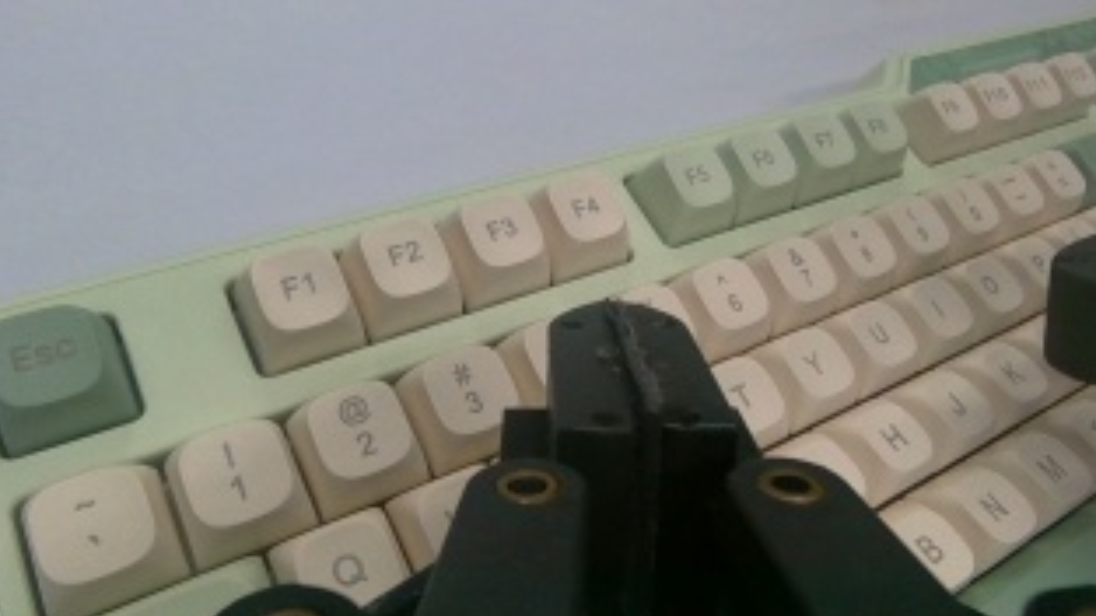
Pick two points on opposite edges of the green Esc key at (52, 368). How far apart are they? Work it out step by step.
Real size ~ 1.9 cm
Edges: (35, 313), (74, 436)
Apparent size = sqrt((74 - 35)**2 + (436 - 313)**2) = 129 px
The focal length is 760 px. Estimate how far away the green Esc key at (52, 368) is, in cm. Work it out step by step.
Depth = focal length * real size / apparent size = 760 * 1.9 / 129 = 11.2 cm
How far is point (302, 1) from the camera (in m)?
0.228
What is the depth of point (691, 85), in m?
0.245
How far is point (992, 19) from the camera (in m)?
0.314
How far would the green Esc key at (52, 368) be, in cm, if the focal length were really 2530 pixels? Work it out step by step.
Depth = focal length * real size / apparent size = 2530 * 1.9 / 129 = 37.3 cm
